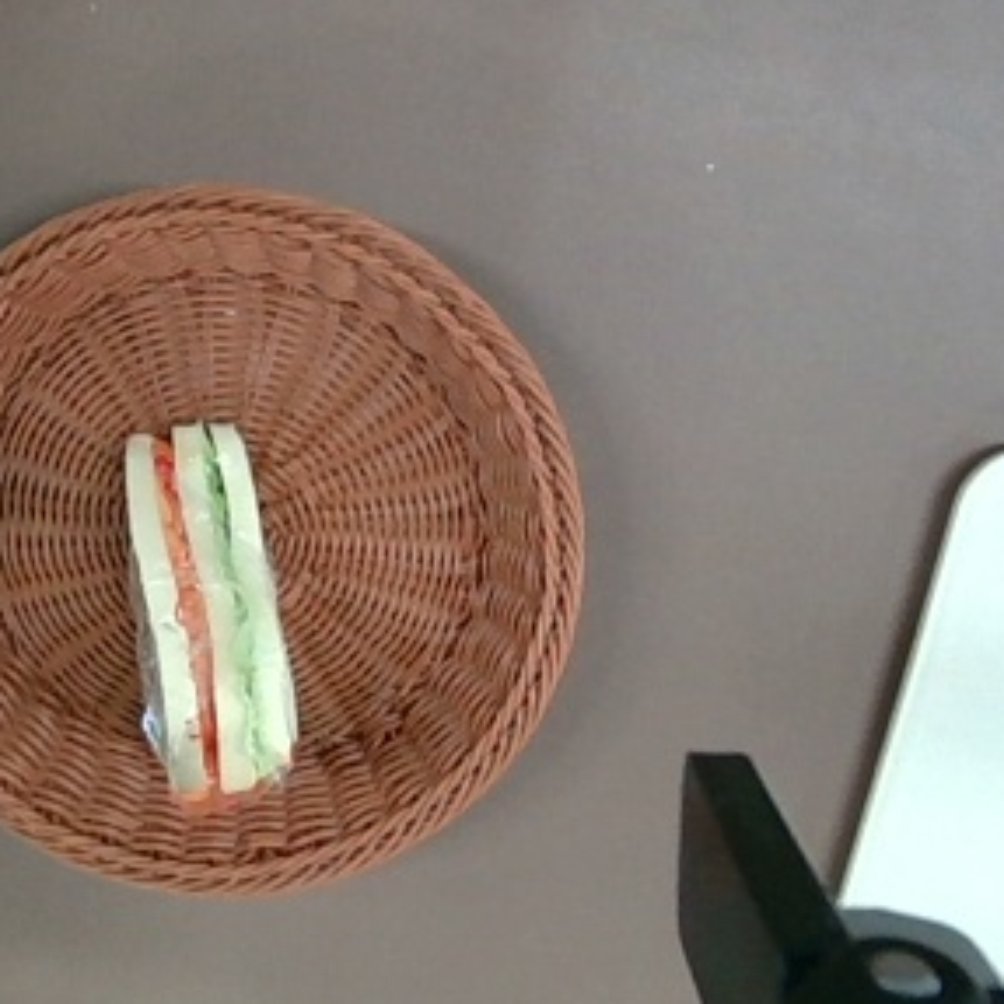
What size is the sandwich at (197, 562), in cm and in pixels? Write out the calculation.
Actual size ≈ 14.6 cm
Opposite edges: (178, 427), (231, 794)
Apparent size = √((231 - 178)² + (794 - 427)²) = 371 px
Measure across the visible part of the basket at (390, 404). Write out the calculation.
Actual size ≈ 29.0 cm
Opposite edges: (168, 888), (267, 195)
Apparent size = √((267 - 168)² + (888 - 195)²) = 700 px
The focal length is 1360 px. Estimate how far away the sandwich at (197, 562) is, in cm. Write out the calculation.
Distance from the camera = focal length × actual size / apparent size = 1360 × 14.6 / 371 = 53.5 cm
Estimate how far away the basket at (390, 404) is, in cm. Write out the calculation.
Distance from the camera = focal length × actual size / apparent size = 1360 × 29.0 / 700 = 56.3 cm
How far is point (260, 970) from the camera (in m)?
0.626
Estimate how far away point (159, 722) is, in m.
0.529
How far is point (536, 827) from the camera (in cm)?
61.5
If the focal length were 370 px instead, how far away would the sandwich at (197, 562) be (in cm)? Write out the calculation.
Distance from the camera = focal length × actual size / apparent size = 370 × 14.6 / 371 = 14.6 cm
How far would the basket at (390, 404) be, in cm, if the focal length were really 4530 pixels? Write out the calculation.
Distance from the camera = focal length × actual size / apparent size = 4530 × 29.0 / 700 = 187.7 cm
